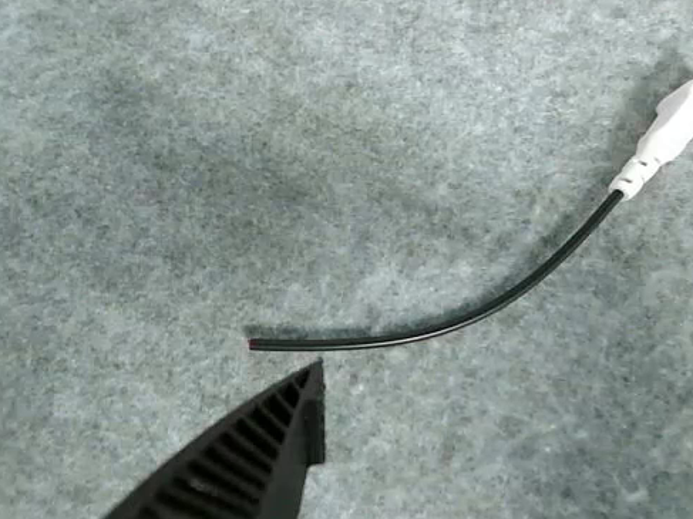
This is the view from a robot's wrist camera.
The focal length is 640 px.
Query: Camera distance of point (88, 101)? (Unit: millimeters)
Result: It's 209 mm away.
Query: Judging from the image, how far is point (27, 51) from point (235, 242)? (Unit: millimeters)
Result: Close to 92 mm.
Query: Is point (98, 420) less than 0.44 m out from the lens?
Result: yes
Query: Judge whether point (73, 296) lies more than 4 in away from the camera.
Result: yes
